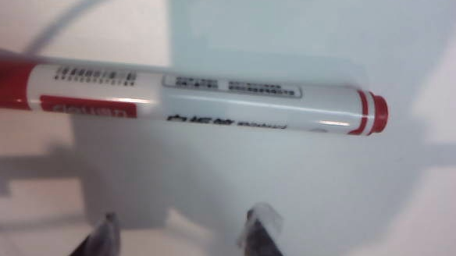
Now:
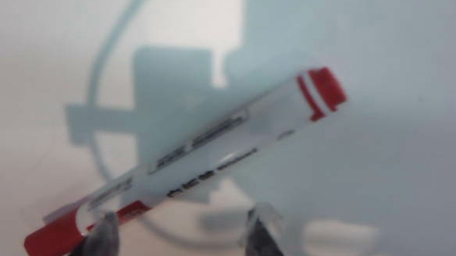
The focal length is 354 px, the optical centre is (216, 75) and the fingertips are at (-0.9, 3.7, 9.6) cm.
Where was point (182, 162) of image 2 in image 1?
[209, 96]
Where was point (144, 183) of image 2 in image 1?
[154, 91]
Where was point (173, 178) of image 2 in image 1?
[190, 105]
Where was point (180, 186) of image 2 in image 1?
[191, 116]
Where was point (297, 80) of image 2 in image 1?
[360, 93]
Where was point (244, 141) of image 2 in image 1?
[283, 114]
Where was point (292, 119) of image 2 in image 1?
[339, 122]
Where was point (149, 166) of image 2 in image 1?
[163, 77]
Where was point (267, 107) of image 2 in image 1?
[323, 99]
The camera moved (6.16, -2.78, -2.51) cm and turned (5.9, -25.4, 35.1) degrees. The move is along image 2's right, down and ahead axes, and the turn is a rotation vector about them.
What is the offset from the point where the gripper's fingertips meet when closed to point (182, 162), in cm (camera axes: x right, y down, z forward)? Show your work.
Same point in image 1: (209, 96)
Lens distortion: small
Corrected for the turn = (209, 96) rotated by (-5.9, 25.4, -35.1) degrees = (393, 84)
Parallax in x = 393 - 182 = 211 px
Pixels from centre = 393 - 216 = 177 px
Depth = (focal length * move right - pixels from centre * move ahead) / parallax = (354 * 6.16 - 177 * (-2.51)) / 211 = (2180.64 - (-444.27)) / 211 = 2624.91 / 211 = 12.4 cm
Right of the camera = (x - centre x) * depth / focal length = (182 - 216) * 12.4 / 354 = -1.2 cm
Down from the camera = (y - centre y) * depth / focal length = (162 - 75) * 12.4 / 354 = 3.0 cm
From the fingertips = (right, down, depth) - fingertips = (-1.2, 3.0, 12.4) - (-0.9, 3.7, 9.6) = (-0.3, -0.7, 2.8) cm
Between the fingers? no
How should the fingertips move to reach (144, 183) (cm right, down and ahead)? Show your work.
Same point in image 1: (154, 91)
Lens distortion: small
Corrected for the turn = (154, 91) rotated by (-5.9, 25.4, -35.1) degrees = (337, 113)
Parallax in x = 337 - 144 = 193 px
Pixels from centre = 337 - 216 = 121 px
Depth = (focal length * move right - pixels from centre * move ahead) / parallax = (354 * 6.16 - 121 * (-2.51)) / 193 = (2180.64 - (-303.71)) / 193 = 2484.35 / 193 = 12.9 cm
Right of the camera = (x - centre x) * depth / focal length = (144 - 216) * 12.9 / 354 = -2.6 cm
Down from the camera = (y - centre y) * depth / focal length = (183 - 75) * 12.9 / 354 = 3.9 cm
From the fingertips = (right, down, depth) - fingertips = (-2.6, 3.9, 12.9) - (-0.9, 3.7, 9.6) = (-1.7, 0.2, 3.3) cm
Between the fingers? no
